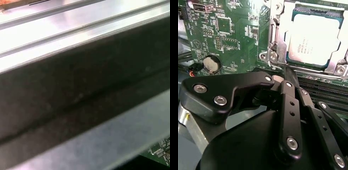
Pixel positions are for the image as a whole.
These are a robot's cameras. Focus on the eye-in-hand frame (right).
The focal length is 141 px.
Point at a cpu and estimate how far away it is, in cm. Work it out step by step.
Position in the image: (315, 37)
Edges: (291, 35), (339, 45)
Apparent size = sqrt((339 - 291)^2 + (45 - 35)^2) = 49 px
Physical size: about 4.5 cm
Depth = focal length * physical size / apparent size = 141 * 4.5 / 49 = 12.9 cm
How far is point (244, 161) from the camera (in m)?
0.056
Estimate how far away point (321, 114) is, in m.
0.101
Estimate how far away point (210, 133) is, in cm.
6.7
